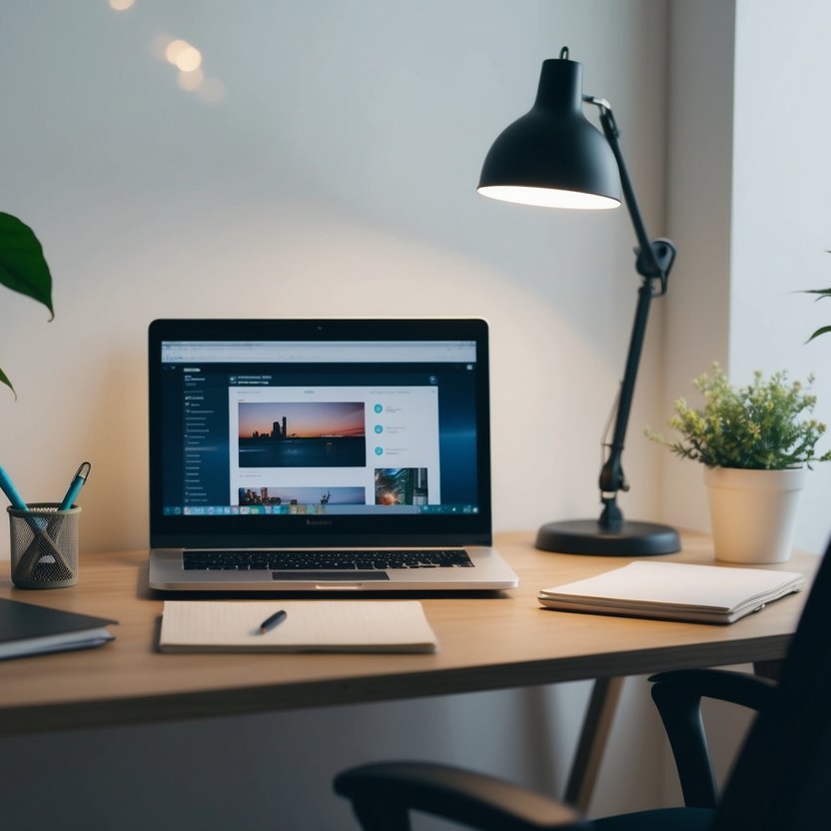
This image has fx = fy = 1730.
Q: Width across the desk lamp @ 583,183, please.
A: 0.20 m
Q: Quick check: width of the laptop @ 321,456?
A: 0.34 m
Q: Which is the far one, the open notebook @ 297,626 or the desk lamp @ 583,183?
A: The desk lamp
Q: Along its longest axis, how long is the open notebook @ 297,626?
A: 0.22 m
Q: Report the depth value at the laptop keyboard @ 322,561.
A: 1.64 m
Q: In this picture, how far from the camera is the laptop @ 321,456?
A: 1.72 m
